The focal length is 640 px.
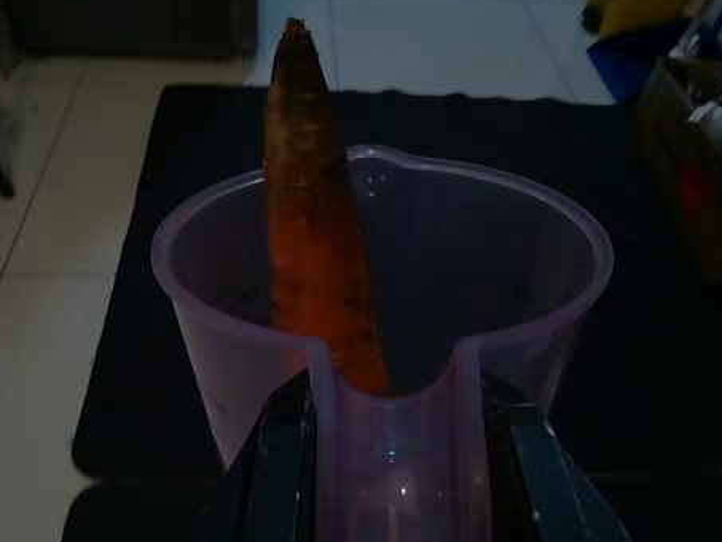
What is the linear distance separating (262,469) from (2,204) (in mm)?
1111

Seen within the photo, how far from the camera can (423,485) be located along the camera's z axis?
91mm

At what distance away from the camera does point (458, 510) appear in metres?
0.087

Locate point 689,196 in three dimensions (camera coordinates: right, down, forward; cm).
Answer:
(53.0, -11.9, 105.1)

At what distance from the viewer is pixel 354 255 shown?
0.126 metres

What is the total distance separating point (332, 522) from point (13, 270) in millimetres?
987

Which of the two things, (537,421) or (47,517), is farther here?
(47,517)

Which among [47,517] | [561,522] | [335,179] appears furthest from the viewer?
[47,517]

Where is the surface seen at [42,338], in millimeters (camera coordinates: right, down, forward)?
(-433, 92, 851)

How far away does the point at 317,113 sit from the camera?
12.2cm

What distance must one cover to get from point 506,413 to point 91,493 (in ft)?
2.452

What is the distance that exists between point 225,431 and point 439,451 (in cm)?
5.4

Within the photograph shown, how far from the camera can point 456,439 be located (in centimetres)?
8.8

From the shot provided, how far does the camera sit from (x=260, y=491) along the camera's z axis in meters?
0.069

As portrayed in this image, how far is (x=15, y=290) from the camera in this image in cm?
90.3

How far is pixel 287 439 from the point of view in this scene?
77 millimetres

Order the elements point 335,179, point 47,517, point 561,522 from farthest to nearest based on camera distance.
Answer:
point 47,517
point 335,179
point 561,522

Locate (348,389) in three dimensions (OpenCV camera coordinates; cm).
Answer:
(-0.2, 1.8, 9.7)

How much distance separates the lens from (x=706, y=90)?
1167mm

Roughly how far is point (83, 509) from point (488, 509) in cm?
73.8

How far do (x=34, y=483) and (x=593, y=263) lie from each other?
0.765 meters

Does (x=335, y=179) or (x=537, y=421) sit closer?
(x=537, y=421)
